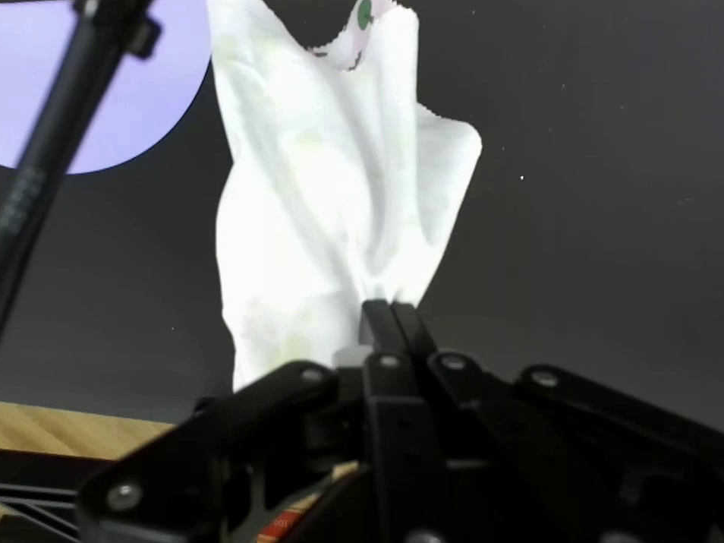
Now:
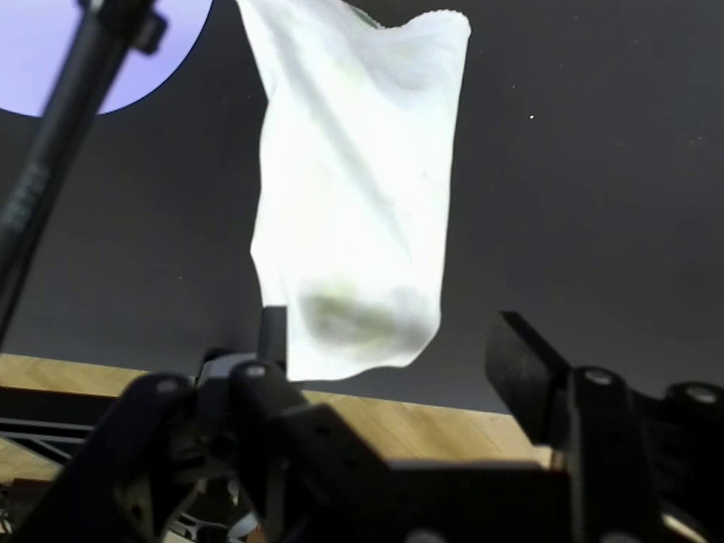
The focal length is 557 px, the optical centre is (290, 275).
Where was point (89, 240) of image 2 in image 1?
[82, 290]
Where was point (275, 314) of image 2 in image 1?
moved
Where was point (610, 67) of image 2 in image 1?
[598, 130]
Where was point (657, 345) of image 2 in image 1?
[652, 398]
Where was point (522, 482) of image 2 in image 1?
on the gripper
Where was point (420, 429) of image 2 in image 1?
hidden
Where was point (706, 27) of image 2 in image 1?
[691, 94]
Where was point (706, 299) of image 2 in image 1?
[700, 353]
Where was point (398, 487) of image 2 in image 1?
on the gripper
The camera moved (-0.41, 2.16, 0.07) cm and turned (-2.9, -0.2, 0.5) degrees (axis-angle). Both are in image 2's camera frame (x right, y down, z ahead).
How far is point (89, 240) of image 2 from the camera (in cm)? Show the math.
In image 1: (82, 290)
Lens distortion: small
With the camera's turn undone = (82, 290) rotated by (2.9, 0.2, -0.5) degrees = (84, 264)
Disparity in y = 264 − 240 = 24 px
Pixels from centre = 264 − 275 = -11 px
Depth = (focal length × move down − pixels from centre × move ahead) ÷ disparity = (557 × 2.16 − (-11) × 0.07) ÷ 24 = (1203.12 − (-0.77)) ÷ 24 = 1203.89 ÷ 24 = 50.2 cm
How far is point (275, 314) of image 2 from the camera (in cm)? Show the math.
In image 1: it moved, so can't triangulate
Depth ≈ 15.5 cm
